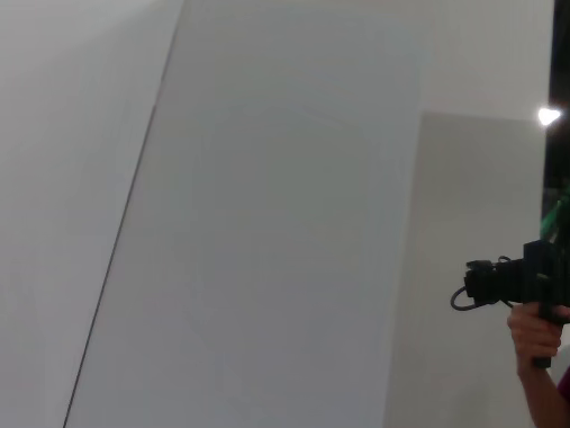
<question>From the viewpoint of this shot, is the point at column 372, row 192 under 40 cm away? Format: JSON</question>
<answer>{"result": false}</answer>
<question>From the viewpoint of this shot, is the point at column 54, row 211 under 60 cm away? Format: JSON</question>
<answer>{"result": false}</answer>
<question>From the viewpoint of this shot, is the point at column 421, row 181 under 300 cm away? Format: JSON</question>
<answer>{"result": true}</answer>
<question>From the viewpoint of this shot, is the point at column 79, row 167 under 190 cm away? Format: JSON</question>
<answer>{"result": true}</answer>
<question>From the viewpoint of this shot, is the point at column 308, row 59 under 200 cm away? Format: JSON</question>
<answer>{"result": true}</answer>
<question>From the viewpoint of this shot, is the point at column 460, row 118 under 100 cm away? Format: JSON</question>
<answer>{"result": false}</answer>
